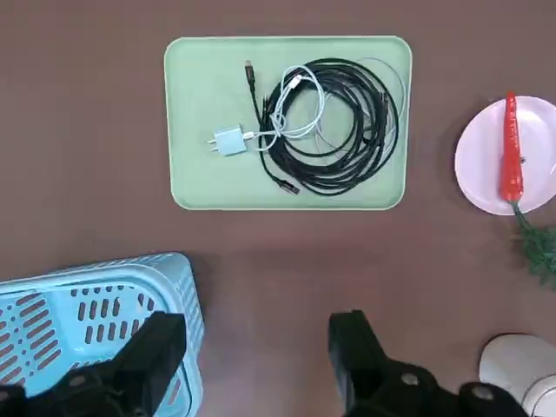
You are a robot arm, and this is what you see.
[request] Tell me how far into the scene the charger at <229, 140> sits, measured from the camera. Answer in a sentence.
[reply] The z-distance from the camera to the charger at <229, 140> is 53.9 cm.
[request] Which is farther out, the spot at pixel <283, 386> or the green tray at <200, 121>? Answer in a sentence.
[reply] Comparing the green tray at <200, 121> and the spot at pixel <283, 386>, the more distant object is the spot at pixel <283, 386>.
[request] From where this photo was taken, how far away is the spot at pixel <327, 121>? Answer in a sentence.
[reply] From where the picture was taken, the spot at pixel <327, 121> is about 53.3 cm away.
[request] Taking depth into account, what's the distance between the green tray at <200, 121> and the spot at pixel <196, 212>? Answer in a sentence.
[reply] The actual distance between the green tray at <200, 121> and the spot at pixel <196, 212> is close to 14.9 cm.
